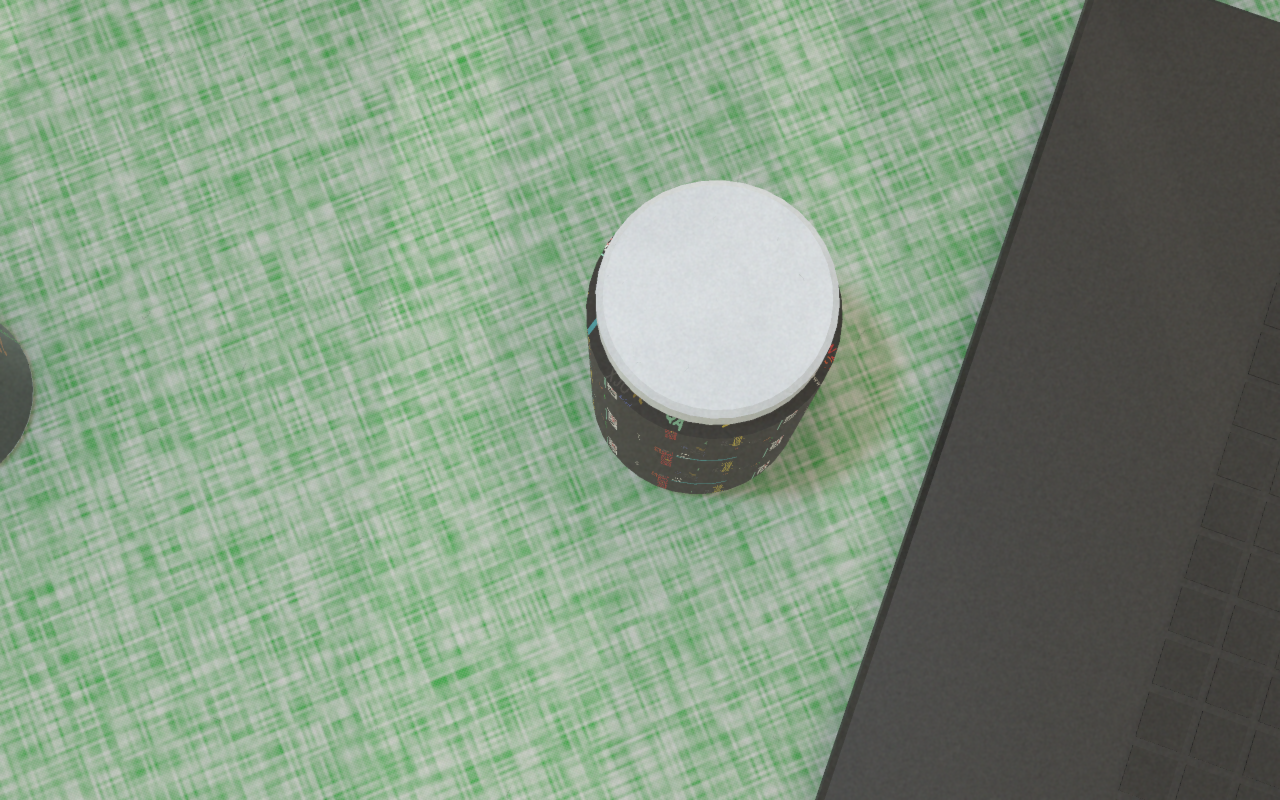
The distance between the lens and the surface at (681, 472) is 62.0 centimetres.
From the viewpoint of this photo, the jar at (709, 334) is 53.0 centimetres away.
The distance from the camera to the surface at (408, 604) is 66.8 centimetres.
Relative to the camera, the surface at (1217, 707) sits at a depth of 65.3 centimetres.
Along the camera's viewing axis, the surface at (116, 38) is 70.2 centimetres out.
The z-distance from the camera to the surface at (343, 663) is 66.4 centimetres.
